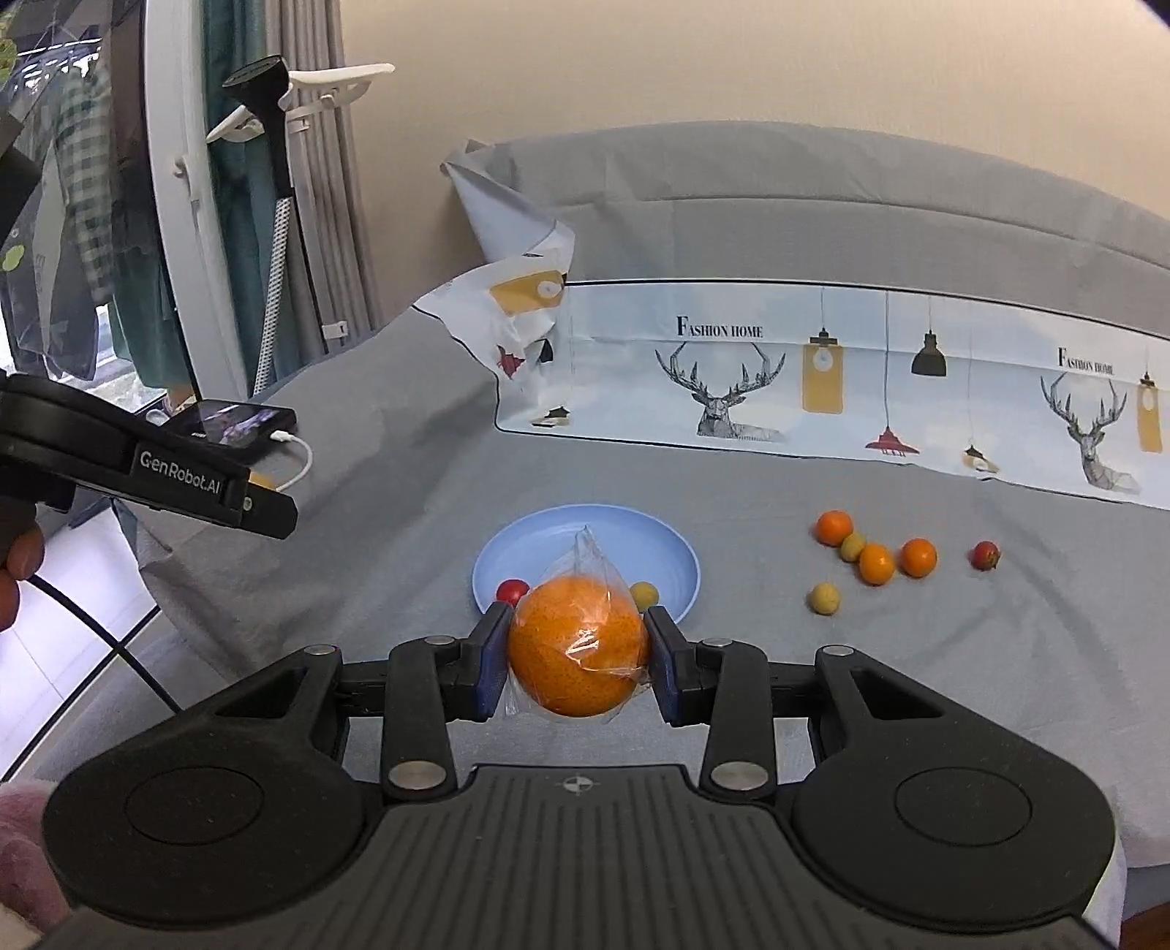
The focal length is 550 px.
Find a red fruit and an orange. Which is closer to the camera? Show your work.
Red fruit: at (985, 555), depth ≈ 44.5 cm
Orange: at (578, 641), depth ≈ 11.8 cm
Depths: 11.8 < 44.5
Answer: orange
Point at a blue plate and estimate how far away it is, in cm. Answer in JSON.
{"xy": [640, 546], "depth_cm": 52.0}
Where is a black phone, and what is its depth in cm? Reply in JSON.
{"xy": [238, 430], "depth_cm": 41.8}
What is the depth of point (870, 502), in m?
0.563
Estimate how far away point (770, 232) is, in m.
0.688
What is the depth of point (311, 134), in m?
0.752
